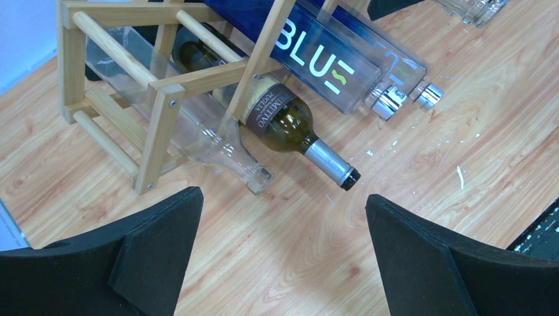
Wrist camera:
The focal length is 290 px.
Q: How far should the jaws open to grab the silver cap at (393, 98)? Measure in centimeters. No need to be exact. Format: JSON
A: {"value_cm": 2}
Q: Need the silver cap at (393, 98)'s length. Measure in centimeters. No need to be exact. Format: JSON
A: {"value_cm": 3}
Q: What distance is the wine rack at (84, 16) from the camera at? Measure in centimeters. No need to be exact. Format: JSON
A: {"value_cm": 22}
